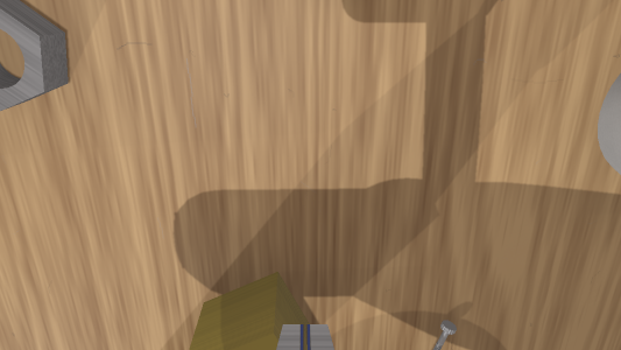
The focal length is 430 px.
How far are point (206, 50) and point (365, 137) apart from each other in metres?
0.070

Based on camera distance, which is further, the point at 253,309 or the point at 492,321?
the point at 492,321

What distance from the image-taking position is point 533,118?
172 mm

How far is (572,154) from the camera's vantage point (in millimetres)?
178

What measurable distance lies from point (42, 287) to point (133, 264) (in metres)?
0.046

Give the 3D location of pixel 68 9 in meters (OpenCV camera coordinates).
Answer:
(-0.087, -0.059, 0.151)

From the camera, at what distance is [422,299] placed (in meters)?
0.204

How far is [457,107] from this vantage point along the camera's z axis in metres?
0.169

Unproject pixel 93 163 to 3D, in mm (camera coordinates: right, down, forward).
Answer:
(-89, -5, 173)

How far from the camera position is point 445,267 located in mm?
197

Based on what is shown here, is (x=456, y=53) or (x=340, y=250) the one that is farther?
(x=340, y=250)

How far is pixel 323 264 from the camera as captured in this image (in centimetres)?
19.5

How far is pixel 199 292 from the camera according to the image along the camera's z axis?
0.199 metres

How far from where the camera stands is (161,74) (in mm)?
161

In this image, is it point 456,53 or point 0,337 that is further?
point 0,337

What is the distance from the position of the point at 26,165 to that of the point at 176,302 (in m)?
0.088

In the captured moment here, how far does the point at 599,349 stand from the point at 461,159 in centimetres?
13.4
